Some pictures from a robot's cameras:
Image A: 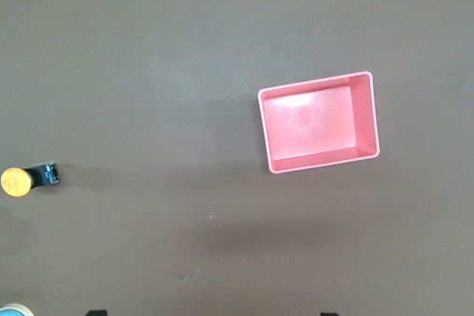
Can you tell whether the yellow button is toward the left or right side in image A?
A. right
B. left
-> B
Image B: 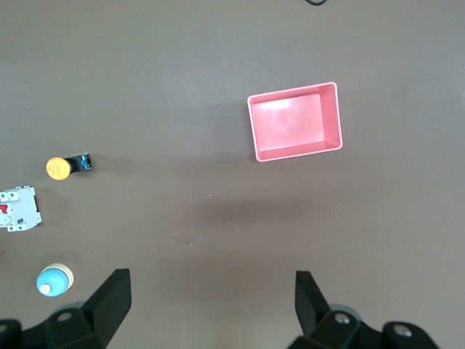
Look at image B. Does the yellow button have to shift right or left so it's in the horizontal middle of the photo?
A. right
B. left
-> A
